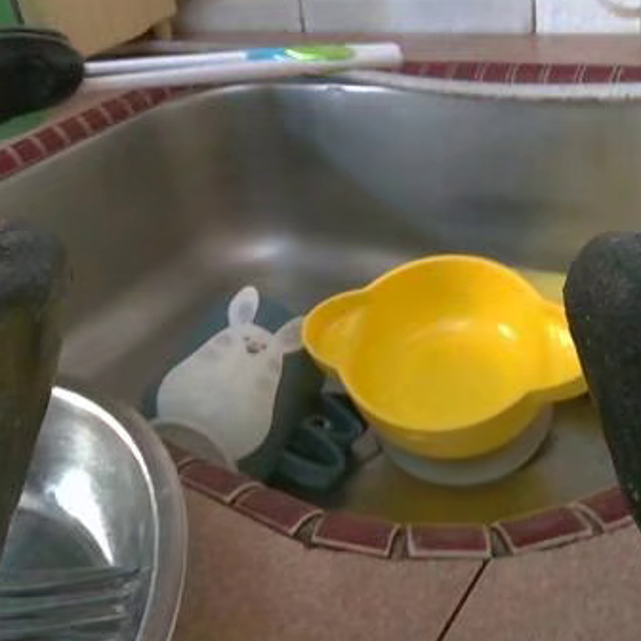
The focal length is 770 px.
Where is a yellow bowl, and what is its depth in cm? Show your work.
Position in the image: (451, 353)
Edge pixels: (406, 266), (490, 451)
Size in pixels = √((490 − 406)² + (451 − 266)²) = 203 px
Actual size ≈ 10.6 cm
Depth = focal length × actual size / size in pixels = 770 × 10.6 / 203 = 40.2 cm
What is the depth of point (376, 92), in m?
0.500
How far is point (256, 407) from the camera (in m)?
0.380
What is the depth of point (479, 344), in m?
0.401
